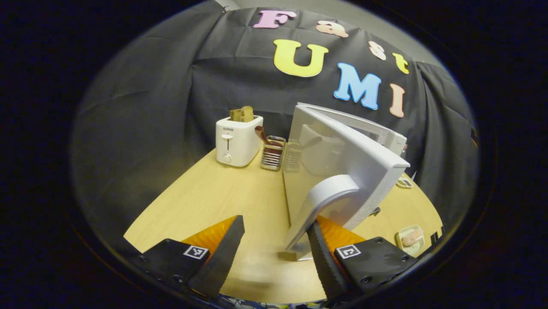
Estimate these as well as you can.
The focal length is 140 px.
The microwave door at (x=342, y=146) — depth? Around 12.9 cm
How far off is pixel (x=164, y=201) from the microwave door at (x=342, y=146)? Around 42.8 cm
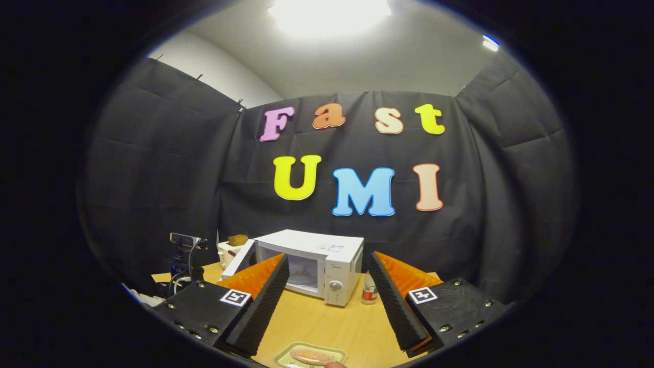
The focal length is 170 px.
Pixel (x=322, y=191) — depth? Around 95.8 cm
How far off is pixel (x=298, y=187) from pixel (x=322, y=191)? Around 16.2 cm
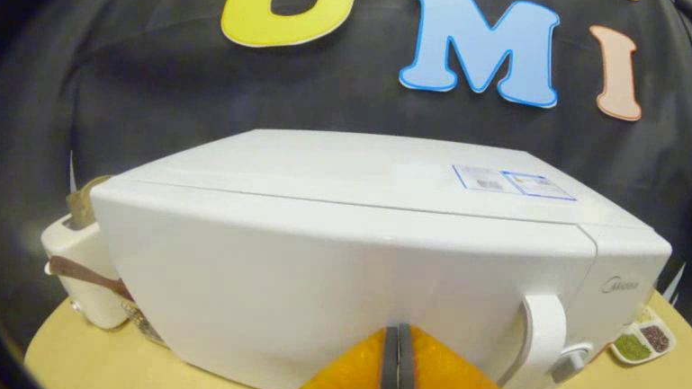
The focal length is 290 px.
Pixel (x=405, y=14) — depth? Around 49.2 cm
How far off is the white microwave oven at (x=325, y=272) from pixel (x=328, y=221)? Around 2.9 cm
